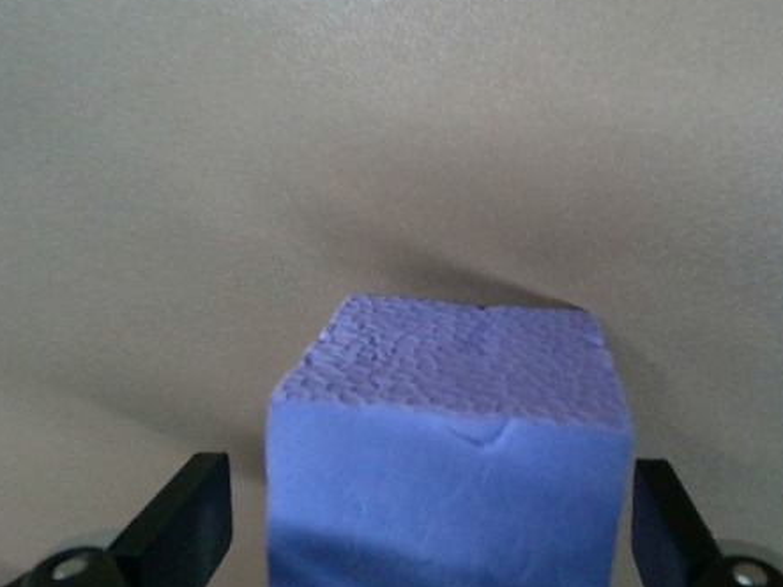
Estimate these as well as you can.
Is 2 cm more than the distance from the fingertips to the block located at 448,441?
No
